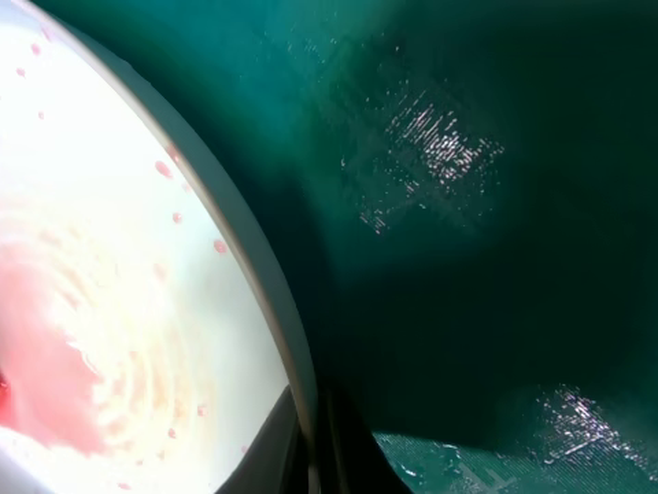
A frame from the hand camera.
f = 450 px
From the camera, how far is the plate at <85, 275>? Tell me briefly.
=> Around 11.3 centimeters.
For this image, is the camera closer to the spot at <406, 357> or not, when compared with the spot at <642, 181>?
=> no
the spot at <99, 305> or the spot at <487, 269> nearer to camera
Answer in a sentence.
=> The spot at <487, 269> is nearer.
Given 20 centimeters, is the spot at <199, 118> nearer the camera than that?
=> yes
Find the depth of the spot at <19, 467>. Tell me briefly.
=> 16.4 centimeters.
